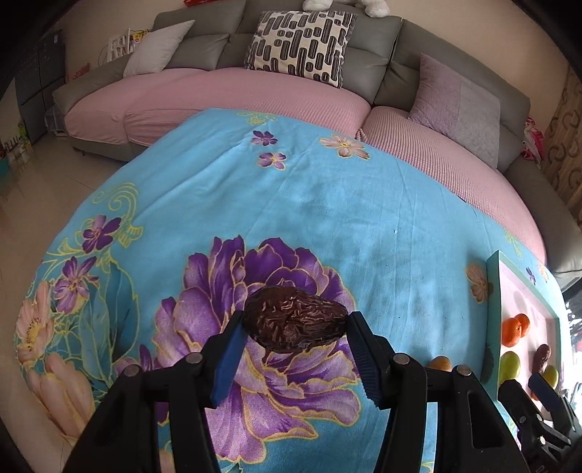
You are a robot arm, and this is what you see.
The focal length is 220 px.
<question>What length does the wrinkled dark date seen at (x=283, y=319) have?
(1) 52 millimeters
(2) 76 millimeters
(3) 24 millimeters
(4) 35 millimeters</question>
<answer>1</answer>
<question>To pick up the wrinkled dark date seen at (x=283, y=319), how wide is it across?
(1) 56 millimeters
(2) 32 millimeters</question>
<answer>2</answer>
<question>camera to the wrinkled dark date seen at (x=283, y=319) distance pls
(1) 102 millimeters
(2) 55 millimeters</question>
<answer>1</answer>
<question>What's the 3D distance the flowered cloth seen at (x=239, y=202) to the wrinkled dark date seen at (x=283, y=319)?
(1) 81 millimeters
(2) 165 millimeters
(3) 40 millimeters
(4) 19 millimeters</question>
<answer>2</answer>
